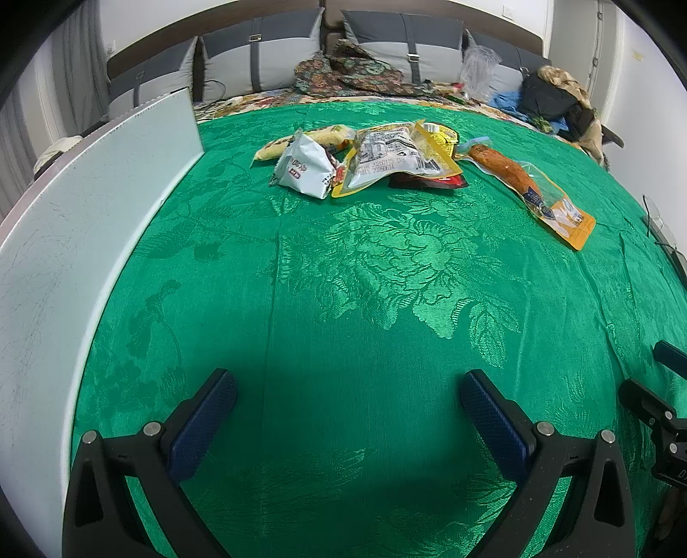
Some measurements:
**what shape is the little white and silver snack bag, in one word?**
triangular

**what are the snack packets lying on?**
they're lying on a green cloth with a floral pattern.

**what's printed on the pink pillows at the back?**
the pillows at the back aren't pink, they're grey with dark straps.

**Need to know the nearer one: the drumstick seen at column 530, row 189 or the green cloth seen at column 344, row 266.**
That would be the green cloth.

